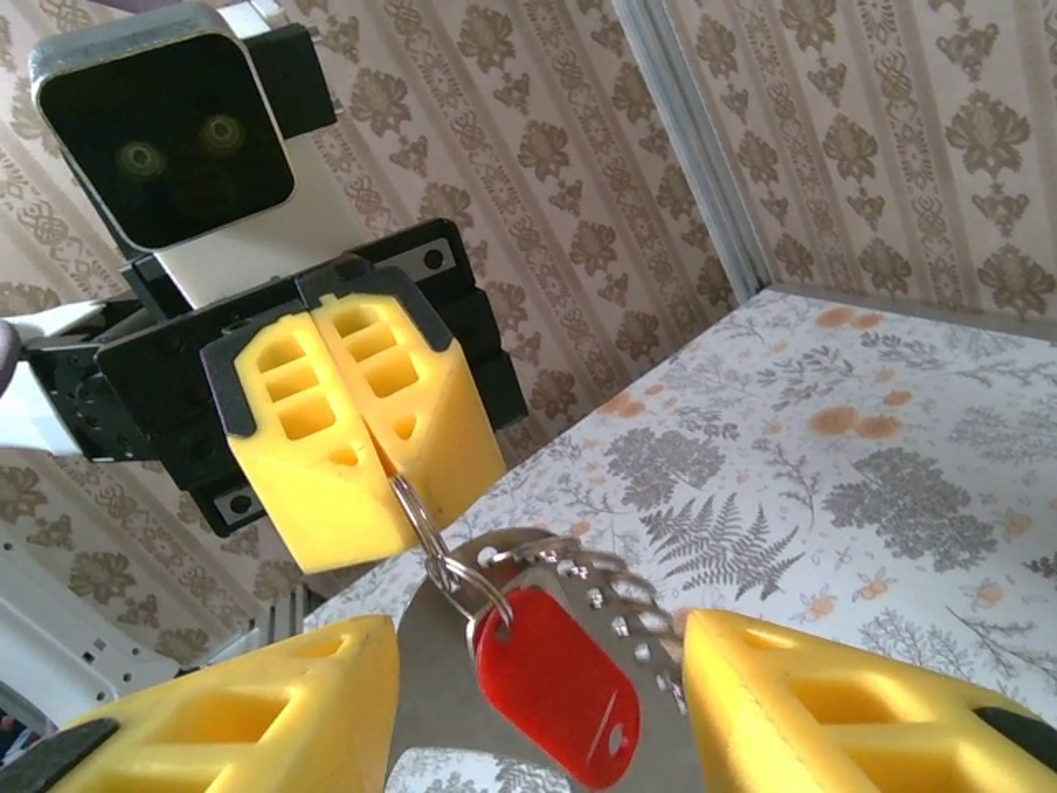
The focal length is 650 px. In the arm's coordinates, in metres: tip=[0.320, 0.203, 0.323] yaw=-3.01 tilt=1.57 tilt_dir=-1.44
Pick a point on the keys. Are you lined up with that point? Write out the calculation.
Keys: pixel (554, 694)
Spot straight below the gripper: below the picture
Offset right in the picture ≈ -0.012 m
Offset up in the picture ≈ 0.018 m
Picture right, in the arm's axes = (cos(yaw), sin(yaw)) = (cos(-3.01), sin(-3.01)) = (-0.991, -0.131)
Picture up, in the arm's axes = (-sin(yaw), cos(yaw)) = (0.131, -0.991)
Move = offset right × picture right + offset up × picture up = -0.012 × (-0.991, -0.131) + 0.018 × (0.131, -0.991) = (0.014, -0.016) m
Goal = tip + move = (0.320, 0.203) + (0.014, -0.016) = (0.334, 0.187) m
Length of the move = √(0.014² + (-0.016)²) = 0.021 m
Lined up (within 0.02 m)? 0.021 ≥ 0.02, so no
